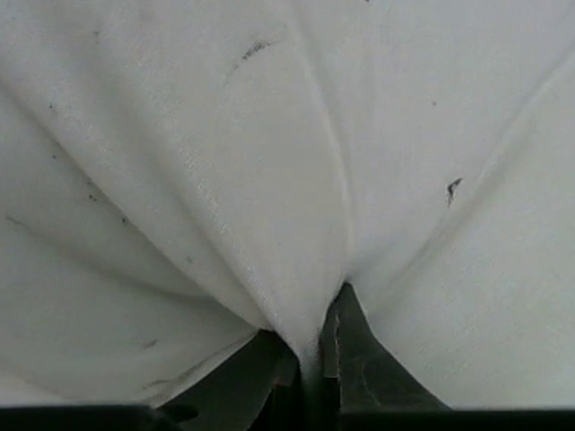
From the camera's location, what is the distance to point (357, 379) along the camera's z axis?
0.282ft

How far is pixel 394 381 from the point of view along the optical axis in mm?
85

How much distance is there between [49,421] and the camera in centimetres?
3.5

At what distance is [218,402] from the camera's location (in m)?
0.079

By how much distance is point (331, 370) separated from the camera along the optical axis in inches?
3.61

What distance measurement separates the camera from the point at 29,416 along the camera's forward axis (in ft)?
0.116

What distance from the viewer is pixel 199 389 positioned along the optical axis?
8.6cm
